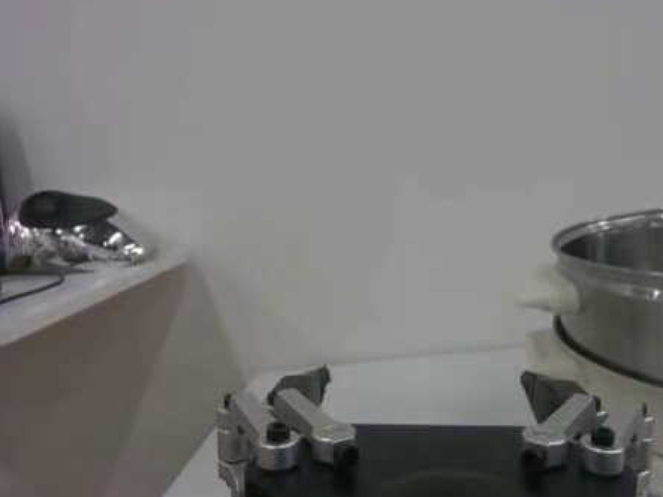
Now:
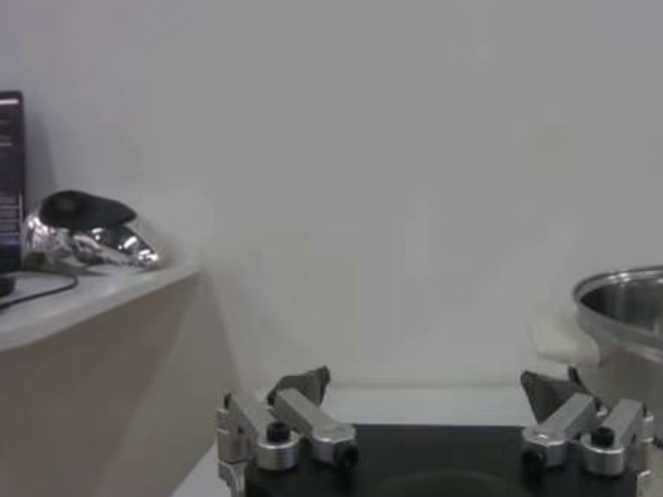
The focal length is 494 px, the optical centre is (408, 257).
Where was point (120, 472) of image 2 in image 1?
[129, 467]
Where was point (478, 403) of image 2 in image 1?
[475, 368]
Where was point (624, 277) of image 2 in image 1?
[603, 225]
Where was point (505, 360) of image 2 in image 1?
[494, 324]
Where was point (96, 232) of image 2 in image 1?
[79, 230]
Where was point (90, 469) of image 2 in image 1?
[99, 467]
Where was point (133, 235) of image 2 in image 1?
[117, 231]
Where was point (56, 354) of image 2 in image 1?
[53, 357]
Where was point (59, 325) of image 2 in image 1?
[46, 321]
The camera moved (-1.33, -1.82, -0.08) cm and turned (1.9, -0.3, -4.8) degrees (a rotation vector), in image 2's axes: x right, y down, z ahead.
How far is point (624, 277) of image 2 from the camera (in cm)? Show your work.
Match in image 1: (603, 225)
Lens distortion: small
With the camera's turn undone = (603, 225) rotated by (-1.9, 0.3, 4.8) degrees = (607, 258)
Disparity in y = 258 - 277 = -19 px
Pixels from centre = 258 - 257 = 1 px
Depth = (focal length · move down - pixels from centre · move ahead) / disparity = (494 · (-1.82) - 1 · (-0.08)) / (-19) = (-899.08 - (-0.08)) / (-19) = -899 / (-19) = 47.3 cm
